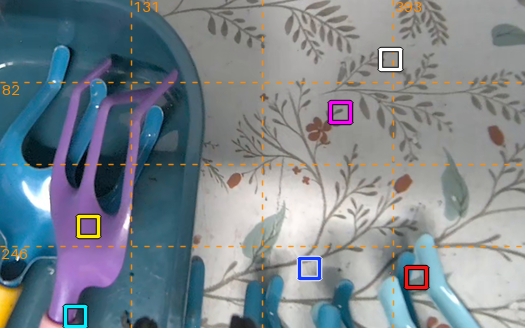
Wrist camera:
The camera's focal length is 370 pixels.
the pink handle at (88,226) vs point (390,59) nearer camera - The pink handle at (88,226).
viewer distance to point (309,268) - 0.20 metres.
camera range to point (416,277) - 0.21 metres.
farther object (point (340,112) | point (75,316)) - Point (340,112).
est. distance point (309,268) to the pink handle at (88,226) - 0.11 metres.
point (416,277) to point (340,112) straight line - 0.09 metres.
